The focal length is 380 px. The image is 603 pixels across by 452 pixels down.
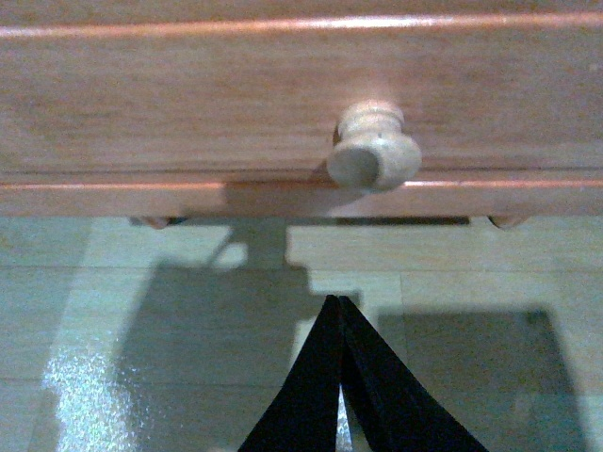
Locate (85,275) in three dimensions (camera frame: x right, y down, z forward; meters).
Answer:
(-0.251, 0.051, 0.434)

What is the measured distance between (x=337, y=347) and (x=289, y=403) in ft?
0.059

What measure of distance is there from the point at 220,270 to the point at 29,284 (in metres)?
0.220

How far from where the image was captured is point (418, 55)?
84mm

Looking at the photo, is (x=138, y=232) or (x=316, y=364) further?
(x=138, y=232)

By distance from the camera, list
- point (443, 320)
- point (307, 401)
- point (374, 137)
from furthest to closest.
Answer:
point (443, 320) > point (374, 137) > point (307, 401)

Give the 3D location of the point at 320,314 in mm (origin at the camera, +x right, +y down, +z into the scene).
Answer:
(5, 20, 91)

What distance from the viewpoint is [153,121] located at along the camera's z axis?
0.345ft

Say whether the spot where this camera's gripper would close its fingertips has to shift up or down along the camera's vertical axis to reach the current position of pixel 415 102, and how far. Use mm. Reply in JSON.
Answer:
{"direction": "up", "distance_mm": 55}

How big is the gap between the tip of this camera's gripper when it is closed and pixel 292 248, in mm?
346

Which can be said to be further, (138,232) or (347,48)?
(138,232)

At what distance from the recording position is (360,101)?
9.6 centimetres

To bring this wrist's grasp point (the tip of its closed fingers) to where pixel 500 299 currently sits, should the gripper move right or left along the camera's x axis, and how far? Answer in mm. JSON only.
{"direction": "right", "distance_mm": 214}

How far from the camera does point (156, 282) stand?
430 millimetres

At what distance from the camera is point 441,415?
62 millimetres

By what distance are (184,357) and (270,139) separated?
0.347 meters

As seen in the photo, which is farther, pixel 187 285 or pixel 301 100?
pixel 187 285

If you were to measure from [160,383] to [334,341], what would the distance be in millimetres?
370

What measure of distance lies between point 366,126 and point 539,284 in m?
0.428

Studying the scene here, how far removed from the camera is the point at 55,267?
437 mm

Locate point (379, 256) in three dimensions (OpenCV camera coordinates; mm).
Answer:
(91, 29, 441)

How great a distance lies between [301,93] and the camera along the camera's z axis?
95mm

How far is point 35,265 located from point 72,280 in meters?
0.051

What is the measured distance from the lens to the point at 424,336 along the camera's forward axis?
0.402 m

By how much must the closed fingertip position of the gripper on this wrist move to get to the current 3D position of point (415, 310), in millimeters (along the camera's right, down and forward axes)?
(116, 65, 312)

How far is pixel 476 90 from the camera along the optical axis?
0.303 feet

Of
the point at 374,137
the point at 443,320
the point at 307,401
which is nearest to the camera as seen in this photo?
the point at 307,401
